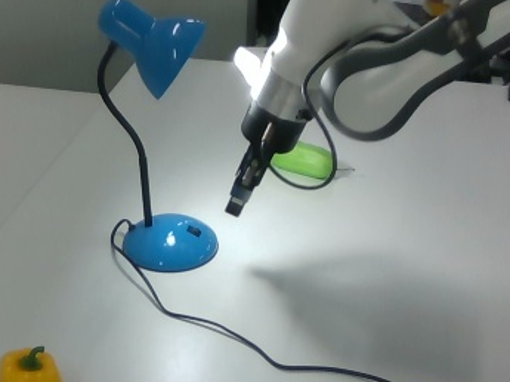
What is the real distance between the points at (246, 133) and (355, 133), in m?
0.188
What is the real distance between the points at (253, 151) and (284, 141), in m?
0.041
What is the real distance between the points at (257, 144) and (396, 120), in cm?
21.3
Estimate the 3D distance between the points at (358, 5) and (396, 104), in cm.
13.3
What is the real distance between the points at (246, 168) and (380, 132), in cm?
22.3
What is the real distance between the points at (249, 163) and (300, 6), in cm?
20.8
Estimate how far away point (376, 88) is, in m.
0.935
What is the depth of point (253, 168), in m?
1.143
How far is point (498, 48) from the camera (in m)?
0.892
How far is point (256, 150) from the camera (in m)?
1.132
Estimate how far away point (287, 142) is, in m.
1.123
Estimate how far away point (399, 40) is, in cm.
98.0
